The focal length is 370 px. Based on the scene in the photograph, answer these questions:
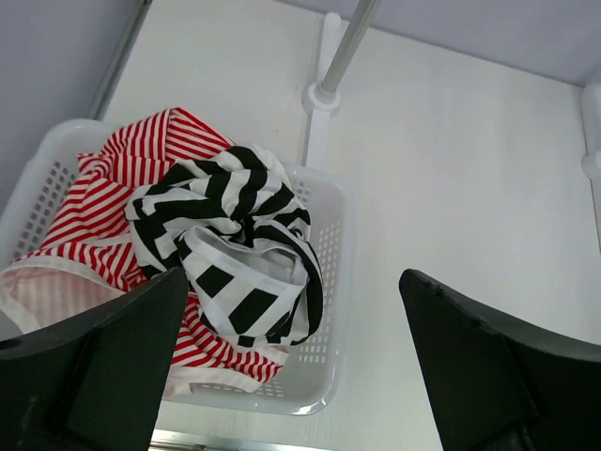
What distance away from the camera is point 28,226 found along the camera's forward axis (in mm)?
361

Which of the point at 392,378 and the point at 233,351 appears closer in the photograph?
the point at 233,351

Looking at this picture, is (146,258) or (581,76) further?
(581,76)

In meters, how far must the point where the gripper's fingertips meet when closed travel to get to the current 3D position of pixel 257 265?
0.196

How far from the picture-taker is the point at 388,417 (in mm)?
460

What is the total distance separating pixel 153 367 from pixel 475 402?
0.092m

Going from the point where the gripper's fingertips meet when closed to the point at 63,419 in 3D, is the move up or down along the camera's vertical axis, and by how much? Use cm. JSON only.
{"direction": "down", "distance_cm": 1.8}

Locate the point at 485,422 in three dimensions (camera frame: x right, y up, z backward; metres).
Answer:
(0.043, -0.045, -0.084)

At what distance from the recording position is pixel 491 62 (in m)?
0.728

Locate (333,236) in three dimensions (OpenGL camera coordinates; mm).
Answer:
(38, -9, -438)

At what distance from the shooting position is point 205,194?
0.353 meters

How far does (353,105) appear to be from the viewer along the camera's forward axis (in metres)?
0.620

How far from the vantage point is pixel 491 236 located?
0.585 metres

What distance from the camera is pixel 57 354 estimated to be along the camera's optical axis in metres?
0.068

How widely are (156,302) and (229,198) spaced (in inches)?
10.21

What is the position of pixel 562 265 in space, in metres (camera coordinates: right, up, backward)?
(0.426, -0.060, -0.593)

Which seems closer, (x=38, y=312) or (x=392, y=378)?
(x=38, y=312)

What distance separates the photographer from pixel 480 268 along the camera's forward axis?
1.837 ft

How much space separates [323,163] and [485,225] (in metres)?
0.283

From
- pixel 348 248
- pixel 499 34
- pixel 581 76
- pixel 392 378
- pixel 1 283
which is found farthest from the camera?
pixel 581 76

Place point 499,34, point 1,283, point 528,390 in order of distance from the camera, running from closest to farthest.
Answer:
point 528,390 < point 1,283 < point 499,34

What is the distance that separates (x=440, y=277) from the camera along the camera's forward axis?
0.541m

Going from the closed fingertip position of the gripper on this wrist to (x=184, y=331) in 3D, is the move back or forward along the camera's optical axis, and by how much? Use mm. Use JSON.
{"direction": "forward", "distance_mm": 166}

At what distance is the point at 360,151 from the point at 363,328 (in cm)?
27.6

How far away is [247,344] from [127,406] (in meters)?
0.246

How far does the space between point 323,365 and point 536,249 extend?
43.5 centimetres

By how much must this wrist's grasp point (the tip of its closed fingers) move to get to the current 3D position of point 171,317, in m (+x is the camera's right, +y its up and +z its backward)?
(-0.044, -0.012, 0.021)
